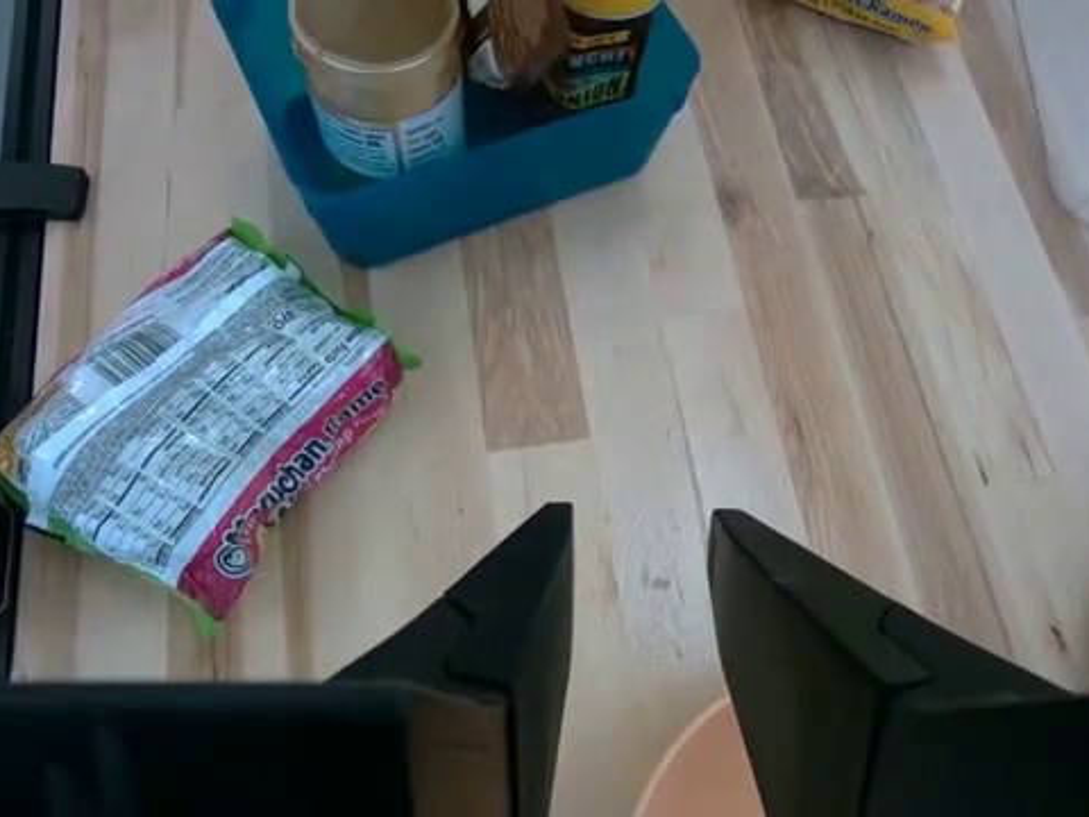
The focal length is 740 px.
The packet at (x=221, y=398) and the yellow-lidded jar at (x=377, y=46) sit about 14 centimetres from each other.
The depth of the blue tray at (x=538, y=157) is 32 centimetres.
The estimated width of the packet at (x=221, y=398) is 13 centimetres.
